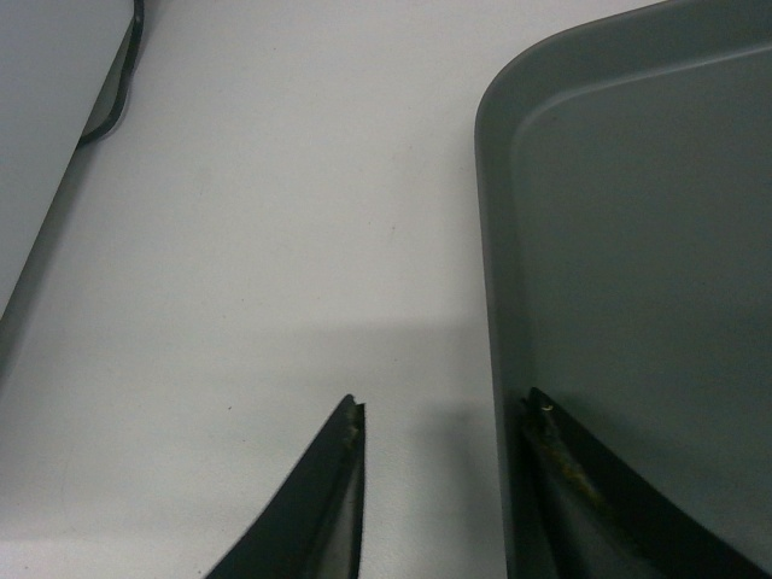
Prompt: Quick one: is the tray leftward of the tool tip?
Response: no

Prompt: In the camera on the hand, the tray is how much up or down from the gripper center line? I need it in cm.
Response: 4.1 centimeters up

Prompt: Determine if the end effector, advanced 10 centimeters along its pointing direction, would still be short of the tray.
Response: no

